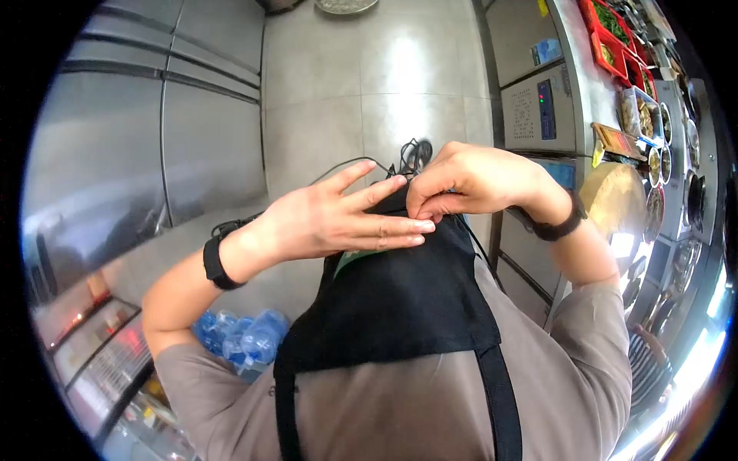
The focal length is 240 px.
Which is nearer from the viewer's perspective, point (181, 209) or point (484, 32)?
point (181, 209)

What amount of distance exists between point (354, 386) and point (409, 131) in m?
1.334

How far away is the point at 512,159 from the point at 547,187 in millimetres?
49

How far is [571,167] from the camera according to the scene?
0.653 metres

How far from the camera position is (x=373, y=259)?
304 millimetres

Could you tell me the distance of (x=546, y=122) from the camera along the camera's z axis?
2.415ft

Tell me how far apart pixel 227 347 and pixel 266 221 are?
1.862 m

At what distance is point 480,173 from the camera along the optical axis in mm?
172

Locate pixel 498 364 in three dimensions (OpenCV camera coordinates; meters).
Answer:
(0.097, 0.112, 0.156)

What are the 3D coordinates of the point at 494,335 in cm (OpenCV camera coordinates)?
(10.1, 9.5, 18.1)

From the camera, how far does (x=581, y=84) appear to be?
466mm

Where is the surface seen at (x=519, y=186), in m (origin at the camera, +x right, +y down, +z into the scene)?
(0.120, -0.038, 0.180)

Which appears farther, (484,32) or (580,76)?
(484,32)

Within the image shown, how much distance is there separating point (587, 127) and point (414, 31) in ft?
4.069

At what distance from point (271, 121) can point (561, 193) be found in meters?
1.584

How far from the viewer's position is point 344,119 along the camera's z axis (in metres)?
1.311

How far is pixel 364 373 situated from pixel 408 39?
5.533 feet

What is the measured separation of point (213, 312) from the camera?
1.743 meters

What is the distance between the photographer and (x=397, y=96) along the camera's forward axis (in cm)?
125.3

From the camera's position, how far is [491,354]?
167 mm
